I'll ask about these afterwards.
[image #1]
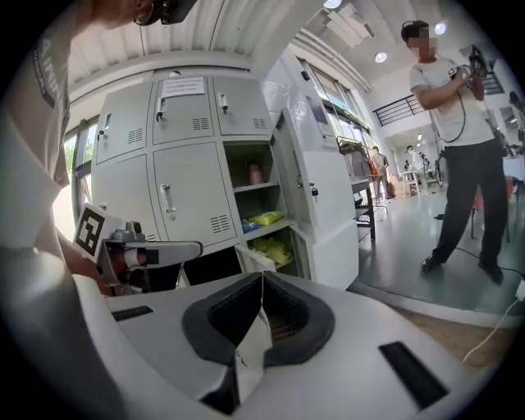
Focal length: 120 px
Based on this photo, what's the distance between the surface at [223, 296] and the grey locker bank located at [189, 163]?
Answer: Approximately 51.6cm
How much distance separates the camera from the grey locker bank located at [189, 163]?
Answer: Approximately 43.5cm
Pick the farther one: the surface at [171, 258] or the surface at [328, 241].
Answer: The surface at [328, 241]
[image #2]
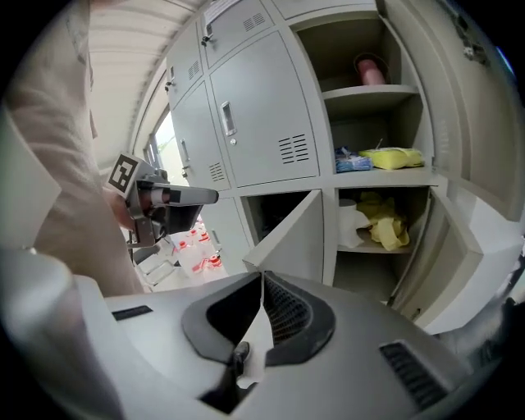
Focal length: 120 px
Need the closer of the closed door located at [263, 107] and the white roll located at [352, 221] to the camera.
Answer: The closed door
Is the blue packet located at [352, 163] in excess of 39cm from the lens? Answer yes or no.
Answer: No
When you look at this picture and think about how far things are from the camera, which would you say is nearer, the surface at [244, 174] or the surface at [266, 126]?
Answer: The surface at [266, 126]
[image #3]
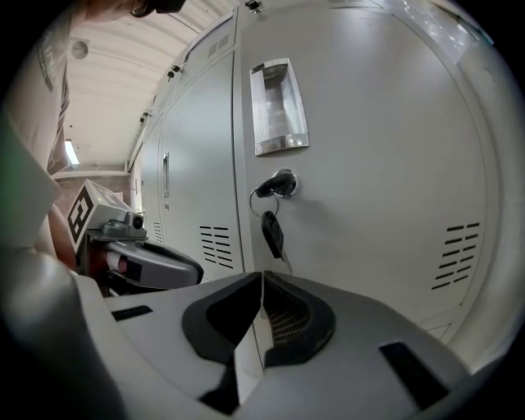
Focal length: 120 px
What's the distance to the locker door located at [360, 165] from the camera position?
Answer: Approximately 8.2cm
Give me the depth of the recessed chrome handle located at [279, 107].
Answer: Approximately 10.7cm
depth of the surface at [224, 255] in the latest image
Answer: Approximately 17.0cm
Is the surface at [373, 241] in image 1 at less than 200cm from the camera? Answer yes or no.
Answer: Yes
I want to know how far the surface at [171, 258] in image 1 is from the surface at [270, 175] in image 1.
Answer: Approximately 66.3cm
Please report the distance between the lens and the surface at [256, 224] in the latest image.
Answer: Approximately 13.9cm
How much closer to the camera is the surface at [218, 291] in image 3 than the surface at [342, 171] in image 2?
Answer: 19.5cm
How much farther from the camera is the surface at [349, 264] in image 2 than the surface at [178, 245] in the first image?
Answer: 31.2cm
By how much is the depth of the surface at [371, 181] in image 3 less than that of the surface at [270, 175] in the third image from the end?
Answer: 63.8cm
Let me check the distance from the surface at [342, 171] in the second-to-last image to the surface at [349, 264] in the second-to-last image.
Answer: Approximately 42.9cm
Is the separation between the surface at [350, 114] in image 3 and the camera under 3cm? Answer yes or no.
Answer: No
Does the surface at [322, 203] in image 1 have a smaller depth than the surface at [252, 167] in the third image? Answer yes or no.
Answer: No
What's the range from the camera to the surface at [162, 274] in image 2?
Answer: Approximately 141.9cm
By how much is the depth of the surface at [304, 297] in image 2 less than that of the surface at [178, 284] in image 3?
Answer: 3.7cm
